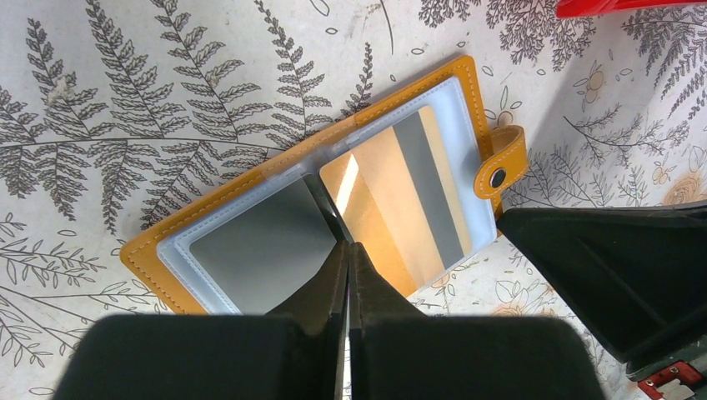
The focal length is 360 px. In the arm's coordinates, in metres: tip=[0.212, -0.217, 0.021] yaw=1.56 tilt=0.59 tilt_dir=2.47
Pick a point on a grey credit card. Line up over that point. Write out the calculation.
Grey credit card: at (253, 242)
Going straight down, the gripper lands at: (336, 230)
Gap right in the image ≈ -0.037 m
Gap up in the image ≈ 0.009 m, after correcting for the viewing angle (in raw pixels, the point is below the landing spot)
Image right, in the arm's axes = (cos(yaw), sin(yaw)) = (cos(1.56), sin(1.56)) = (0.011, 1.000)
Image up, in the arm's axes = (-sin(yaw), cos(yaw)) = (-1.000, 0.011)
Move = gap right × image right + gap up × image up = -0.037 × (0.011, 1.000) + 0.009 × (-1.000, 0.011) = (-0.009, -0.037) m
Target = tip + move = (0.212, -0.217) + (-0.009, -0.037) = (0.203, -0.254) m
Distance to move = √((-0.009)² + (-0.037)²) = 0.038 m
Lined up to begin with (within 0.02 m)? 0.038 ≥ 0.02, so no
